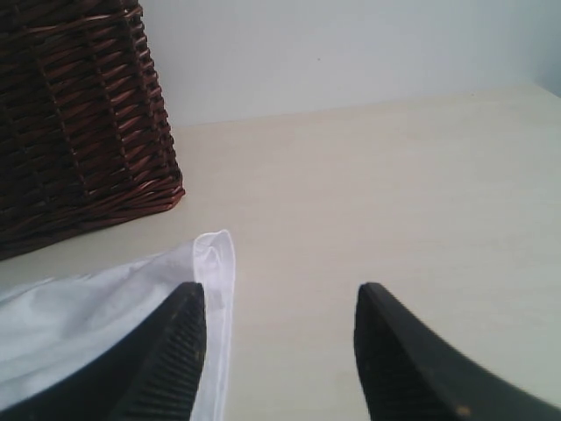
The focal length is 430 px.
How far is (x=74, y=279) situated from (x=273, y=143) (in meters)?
0.313

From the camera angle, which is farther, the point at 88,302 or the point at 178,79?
the point at 178,79

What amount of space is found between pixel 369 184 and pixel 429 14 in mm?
276

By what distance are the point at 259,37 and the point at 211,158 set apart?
0.598 feet

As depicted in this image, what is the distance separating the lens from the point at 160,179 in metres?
0.477

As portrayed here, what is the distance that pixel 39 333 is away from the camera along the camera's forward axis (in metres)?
0.336

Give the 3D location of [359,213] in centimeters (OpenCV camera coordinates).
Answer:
(8.3, 2.2, 44.5)

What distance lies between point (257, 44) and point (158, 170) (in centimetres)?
25.0

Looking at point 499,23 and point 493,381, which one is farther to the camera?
point 499,23

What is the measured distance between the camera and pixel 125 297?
36.6 centimetres

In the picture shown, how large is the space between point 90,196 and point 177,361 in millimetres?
398

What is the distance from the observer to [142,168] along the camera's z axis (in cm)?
46.0

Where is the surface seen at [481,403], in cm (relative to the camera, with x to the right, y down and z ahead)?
(3.0, 3.1, 6.5)

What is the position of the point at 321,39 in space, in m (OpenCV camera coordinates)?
(0.059, -0.214, 0.609)

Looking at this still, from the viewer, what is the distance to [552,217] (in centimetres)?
41.0

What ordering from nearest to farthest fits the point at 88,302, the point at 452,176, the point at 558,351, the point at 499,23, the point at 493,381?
1. the point at 493,381
2. the point at 558,351
3. the point at 88,302
4. the point at 452,176
5. the point at 499,23

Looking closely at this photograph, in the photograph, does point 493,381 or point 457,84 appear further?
point 457,84

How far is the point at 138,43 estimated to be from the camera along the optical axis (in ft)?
1.328

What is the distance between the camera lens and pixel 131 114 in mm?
428

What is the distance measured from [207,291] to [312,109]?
0.383m

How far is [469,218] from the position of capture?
42.1cm

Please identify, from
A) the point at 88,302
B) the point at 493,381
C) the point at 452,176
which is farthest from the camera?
the point at 452,176

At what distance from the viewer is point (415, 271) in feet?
1.214
